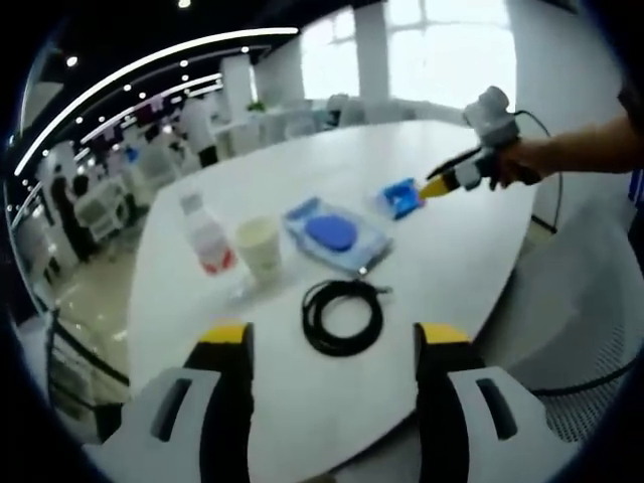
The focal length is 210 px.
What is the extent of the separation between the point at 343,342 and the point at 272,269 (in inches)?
6.04

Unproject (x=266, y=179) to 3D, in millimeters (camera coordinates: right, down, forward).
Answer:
(-215, -189, 670)

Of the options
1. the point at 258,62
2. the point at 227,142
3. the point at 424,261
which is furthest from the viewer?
the point at 258,62

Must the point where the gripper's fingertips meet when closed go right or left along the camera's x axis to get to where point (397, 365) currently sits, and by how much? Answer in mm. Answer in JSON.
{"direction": "right", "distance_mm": 80}

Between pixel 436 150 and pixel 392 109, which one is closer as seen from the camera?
pixel 436 150

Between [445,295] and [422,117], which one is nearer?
[445,295]

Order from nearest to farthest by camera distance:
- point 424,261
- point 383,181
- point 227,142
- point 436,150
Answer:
point 424,261
point 383,181
point 436,150
point 227,142

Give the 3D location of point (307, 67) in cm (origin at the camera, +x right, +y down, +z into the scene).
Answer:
(-50.1, -358.6, 349.3)

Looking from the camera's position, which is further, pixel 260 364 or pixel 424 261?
pixel 424 261

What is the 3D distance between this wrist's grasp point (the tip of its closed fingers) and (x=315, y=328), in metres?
0.140

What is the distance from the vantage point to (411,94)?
7.384 ft

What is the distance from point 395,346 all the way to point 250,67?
20.333 feet

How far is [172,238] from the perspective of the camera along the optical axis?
0.446 metres

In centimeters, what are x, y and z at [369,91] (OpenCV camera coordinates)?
(59.6, -222.9, 269.5)

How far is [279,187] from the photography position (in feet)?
1.983

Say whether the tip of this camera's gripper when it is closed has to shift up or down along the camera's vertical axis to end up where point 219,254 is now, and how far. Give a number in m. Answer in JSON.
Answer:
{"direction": "up", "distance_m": 0.028}

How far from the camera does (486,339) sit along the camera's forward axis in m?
0.208

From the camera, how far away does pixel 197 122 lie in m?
1.955

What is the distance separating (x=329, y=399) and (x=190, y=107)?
2.922 meters

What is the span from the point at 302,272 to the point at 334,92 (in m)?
4.070

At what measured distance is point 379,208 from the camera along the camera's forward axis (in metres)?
0.473

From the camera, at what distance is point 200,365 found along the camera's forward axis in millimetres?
64

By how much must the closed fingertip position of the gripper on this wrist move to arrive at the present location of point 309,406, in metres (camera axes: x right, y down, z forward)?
(-0.021, 0.133, 0.053)

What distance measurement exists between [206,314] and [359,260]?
0.258m

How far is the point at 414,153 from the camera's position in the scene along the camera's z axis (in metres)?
0.798

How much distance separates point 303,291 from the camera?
0.310 metres

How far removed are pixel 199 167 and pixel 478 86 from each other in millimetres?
3493
